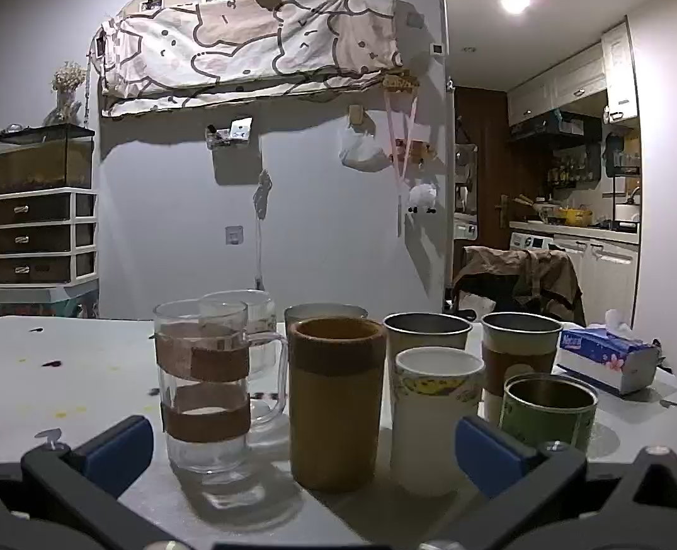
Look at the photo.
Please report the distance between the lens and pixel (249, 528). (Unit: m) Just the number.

0.261

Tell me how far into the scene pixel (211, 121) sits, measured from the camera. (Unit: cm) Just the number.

130.8

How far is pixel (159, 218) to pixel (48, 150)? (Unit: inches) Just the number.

16.0

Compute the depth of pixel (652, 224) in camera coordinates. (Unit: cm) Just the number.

166.0

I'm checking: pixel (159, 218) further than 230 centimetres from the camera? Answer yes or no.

no

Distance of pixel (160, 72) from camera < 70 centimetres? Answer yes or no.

no

